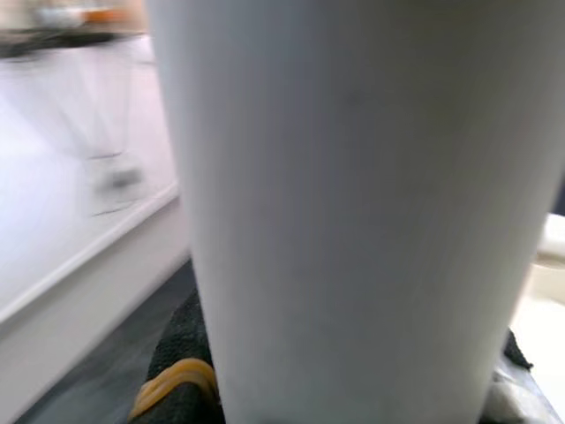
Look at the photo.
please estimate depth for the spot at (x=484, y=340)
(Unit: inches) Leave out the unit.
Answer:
2.4
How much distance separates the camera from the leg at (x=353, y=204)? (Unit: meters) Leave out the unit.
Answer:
0.046
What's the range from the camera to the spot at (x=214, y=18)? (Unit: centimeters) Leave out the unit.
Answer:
4.2
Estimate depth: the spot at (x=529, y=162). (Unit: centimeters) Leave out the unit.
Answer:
4.5
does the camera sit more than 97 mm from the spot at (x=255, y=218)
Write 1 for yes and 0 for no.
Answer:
0
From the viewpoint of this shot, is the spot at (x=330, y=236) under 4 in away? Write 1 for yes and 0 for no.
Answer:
1
